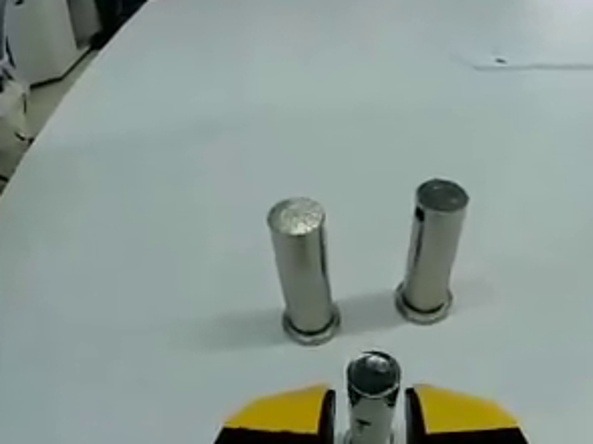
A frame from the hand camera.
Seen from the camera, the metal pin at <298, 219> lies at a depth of 14 cm.
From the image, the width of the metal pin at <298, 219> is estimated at 2 cm.
